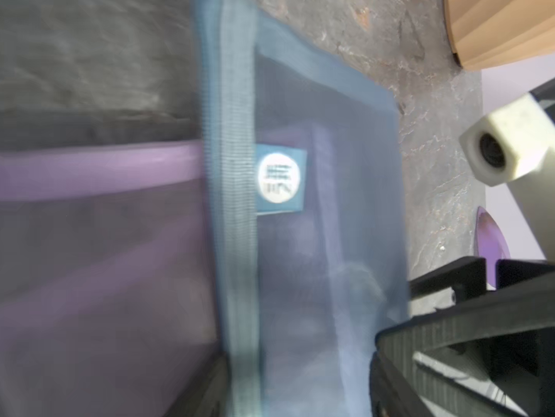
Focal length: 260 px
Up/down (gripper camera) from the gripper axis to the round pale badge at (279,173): up
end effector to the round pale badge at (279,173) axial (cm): 4.4
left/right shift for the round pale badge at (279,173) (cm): left by 0.5
